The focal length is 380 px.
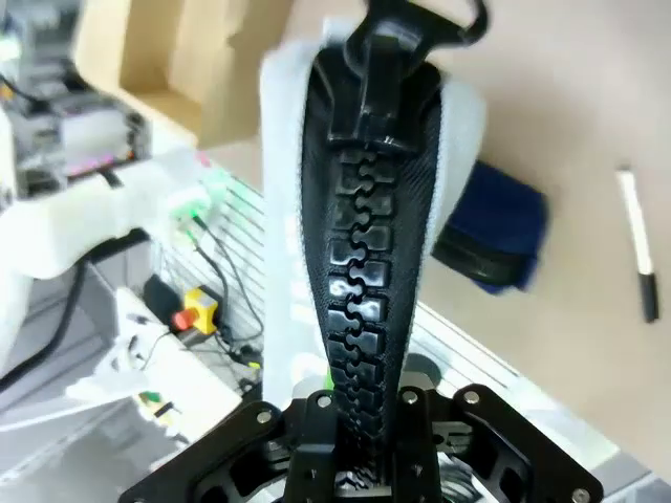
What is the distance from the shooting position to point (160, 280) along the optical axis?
94.5cm

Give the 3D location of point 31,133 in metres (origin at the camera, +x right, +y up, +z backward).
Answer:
(-1.877, 0.780, -1.723)

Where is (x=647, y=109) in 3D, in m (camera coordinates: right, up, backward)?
(0.240, 0.116, -0.205)

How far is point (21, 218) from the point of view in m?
0.41

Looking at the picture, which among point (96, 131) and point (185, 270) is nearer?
point (185, 270)

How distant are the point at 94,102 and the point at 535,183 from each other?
8.467 feet

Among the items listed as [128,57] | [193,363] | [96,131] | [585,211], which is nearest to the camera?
[585,211]

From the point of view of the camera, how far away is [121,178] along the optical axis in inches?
22.83

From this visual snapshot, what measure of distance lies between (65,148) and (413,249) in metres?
2.62

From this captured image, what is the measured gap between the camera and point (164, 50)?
1.372ft

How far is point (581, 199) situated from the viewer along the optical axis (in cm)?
26.5

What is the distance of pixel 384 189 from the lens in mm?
82

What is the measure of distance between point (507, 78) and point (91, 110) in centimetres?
248.1

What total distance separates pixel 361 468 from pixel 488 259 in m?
0.19

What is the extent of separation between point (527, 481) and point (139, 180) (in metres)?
0.68

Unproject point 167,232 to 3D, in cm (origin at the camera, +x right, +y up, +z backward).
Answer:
(-32.4, 5.3, -68.5)

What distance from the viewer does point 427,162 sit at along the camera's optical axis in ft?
0.28

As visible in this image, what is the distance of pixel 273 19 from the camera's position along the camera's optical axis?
31.7 centimetres

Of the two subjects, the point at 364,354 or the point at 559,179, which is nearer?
the point at 364,354

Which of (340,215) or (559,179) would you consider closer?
(340,215)

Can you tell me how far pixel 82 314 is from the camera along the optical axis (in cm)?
278.5

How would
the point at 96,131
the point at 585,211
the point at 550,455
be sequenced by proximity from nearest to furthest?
the point at 550,455 < the point at 585,211 < the point at 96,131
